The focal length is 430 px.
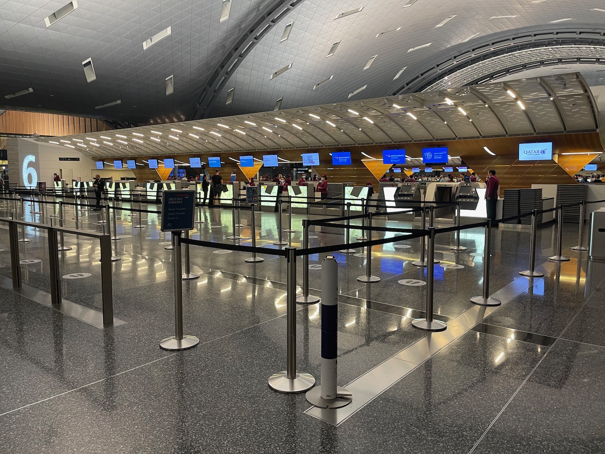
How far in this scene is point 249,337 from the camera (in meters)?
4.70

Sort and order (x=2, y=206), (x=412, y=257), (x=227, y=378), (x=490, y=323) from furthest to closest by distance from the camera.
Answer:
(x=2, y=206), (x=412, y=257), (x=490, y=323), (x=227, y=378)

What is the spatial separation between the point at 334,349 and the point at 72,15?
127 ft

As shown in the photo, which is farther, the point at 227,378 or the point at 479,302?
the point at 479,302

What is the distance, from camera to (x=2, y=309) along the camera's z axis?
5.68 meters

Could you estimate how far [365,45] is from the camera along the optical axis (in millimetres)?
46812

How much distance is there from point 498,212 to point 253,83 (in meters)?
37.9

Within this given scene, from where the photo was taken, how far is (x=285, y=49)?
148ft

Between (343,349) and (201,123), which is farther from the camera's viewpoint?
(201,123)

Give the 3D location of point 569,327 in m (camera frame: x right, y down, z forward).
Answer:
(3.14, 1.18, 5.09)

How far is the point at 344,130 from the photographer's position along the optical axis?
1040 inches

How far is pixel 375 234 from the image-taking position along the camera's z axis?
1284 centimetres

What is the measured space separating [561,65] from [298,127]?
53.6m

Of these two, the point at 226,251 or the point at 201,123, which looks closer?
the point at 226,251

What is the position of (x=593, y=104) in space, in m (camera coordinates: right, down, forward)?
(11.26, -4.75, 16.75)

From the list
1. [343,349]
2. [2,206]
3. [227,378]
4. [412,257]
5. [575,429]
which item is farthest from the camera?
[2,206]

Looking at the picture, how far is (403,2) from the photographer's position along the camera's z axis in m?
39.5

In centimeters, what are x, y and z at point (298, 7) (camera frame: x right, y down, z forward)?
(-38, -1985, 3922)

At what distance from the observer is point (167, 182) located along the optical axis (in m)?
30.2

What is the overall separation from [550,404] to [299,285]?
4152mm

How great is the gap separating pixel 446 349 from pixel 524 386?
2.93ft

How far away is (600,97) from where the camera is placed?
17.8 m

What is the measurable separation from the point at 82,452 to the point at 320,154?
94.4 ft
